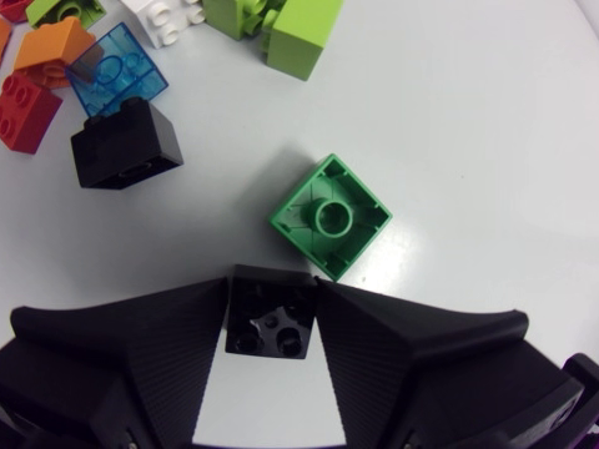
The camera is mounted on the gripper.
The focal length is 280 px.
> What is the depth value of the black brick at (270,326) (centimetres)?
Around 11.6 centimetres
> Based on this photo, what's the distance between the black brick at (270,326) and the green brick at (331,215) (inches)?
Around 2.1 inches
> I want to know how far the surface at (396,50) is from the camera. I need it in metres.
Around 0.116 metres
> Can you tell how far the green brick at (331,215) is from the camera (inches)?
Around 4.0 inches
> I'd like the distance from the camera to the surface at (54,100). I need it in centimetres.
Around 8.4 centimetres
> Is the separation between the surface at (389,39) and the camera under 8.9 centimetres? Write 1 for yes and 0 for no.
0
